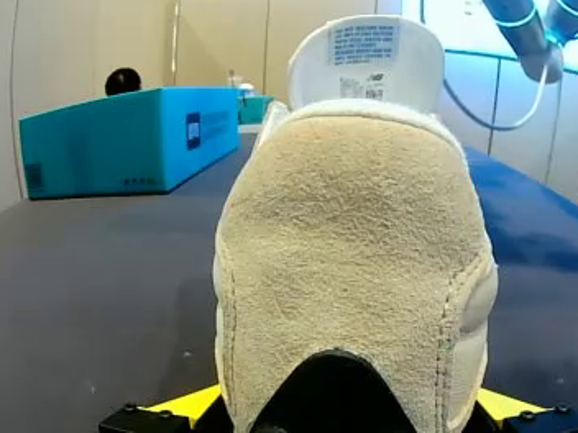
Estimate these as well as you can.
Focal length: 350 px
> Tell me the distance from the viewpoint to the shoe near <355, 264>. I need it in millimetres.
65 millimetres
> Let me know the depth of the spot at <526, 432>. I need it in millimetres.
50 millimetres
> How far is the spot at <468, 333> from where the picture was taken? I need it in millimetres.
63 millimetres
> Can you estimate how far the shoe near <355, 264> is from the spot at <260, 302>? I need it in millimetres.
21 millimetres
